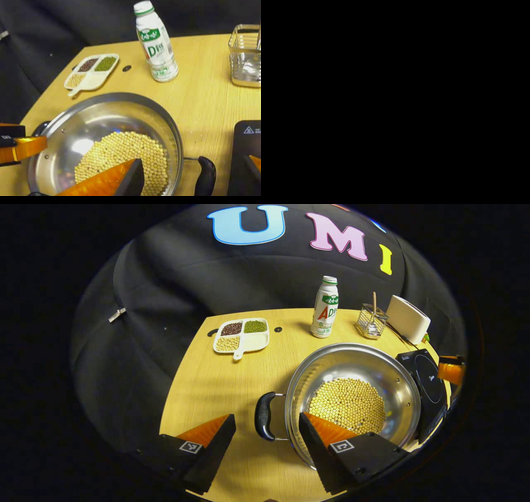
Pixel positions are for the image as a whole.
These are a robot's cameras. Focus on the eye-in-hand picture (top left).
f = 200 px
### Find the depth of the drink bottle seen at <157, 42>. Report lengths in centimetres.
38.6 cm

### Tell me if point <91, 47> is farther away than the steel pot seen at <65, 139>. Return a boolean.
True

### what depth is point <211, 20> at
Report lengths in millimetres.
590 mm

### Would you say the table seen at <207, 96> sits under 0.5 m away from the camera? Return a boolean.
True

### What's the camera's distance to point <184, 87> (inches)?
16.7 in

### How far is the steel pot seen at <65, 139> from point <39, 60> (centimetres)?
65.3 cm

